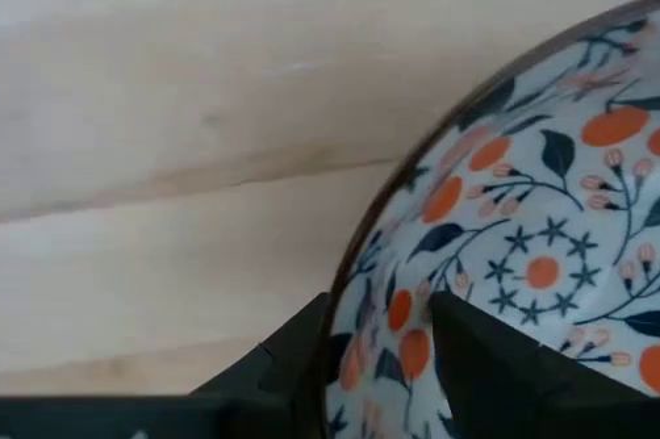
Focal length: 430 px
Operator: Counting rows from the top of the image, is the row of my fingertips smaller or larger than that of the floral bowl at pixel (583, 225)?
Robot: larger
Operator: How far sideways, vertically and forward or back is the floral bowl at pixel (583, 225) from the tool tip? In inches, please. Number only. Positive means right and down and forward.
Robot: [+2.0, -0.8, +0.4]
